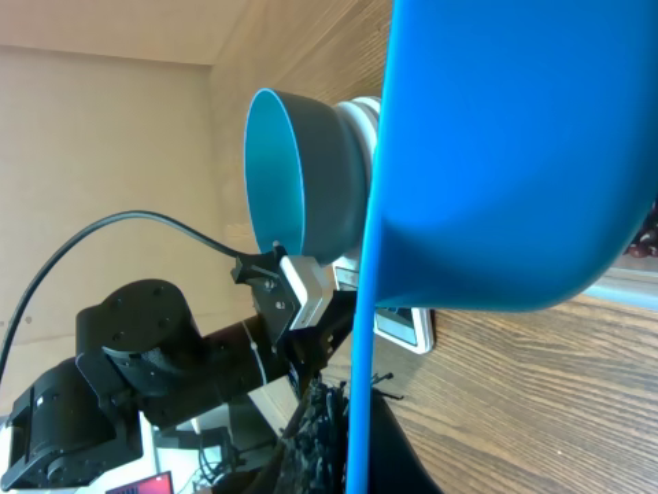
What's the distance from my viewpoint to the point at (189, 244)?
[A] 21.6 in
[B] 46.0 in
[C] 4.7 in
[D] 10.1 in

B

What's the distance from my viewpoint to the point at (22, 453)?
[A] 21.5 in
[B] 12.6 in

B

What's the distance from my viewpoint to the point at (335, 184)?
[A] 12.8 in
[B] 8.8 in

A

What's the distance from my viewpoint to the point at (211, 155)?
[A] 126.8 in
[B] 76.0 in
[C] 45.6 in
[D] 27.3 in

C

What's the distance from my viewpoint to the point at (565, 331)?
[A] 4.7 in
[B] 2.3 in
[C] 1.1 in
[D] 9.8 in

D

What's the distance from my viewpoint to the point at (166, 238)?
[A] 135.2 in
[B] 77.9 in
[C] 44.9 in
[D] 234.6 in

C

